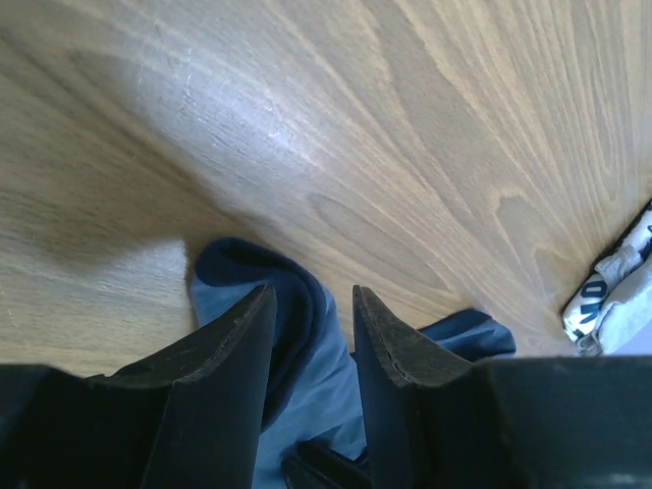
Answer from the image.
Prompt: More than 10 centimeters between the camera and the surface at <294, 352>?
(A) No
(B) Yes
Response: (B) Yes

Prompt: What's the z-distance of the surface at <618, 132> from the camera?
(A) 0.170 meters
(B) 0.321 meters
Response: (B) 0.321 meters

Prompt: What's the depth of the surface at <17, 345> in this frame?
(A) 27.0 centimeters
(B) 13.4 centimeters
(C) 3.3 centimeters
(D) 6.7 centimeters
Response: (B) 13.4 centimeters

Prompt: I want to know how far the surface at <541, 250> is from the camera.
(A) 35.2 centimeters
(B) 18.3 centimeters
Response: (A) 35.2 centimeters

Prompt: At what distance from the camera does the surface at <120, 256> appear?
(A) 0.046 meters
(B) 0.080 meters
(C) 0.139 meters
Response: (C) 0.139 meters

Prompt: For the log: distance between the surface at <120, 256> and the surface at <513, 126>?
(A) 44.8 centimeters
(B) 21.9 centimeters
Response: (B) 21.9 centimeters

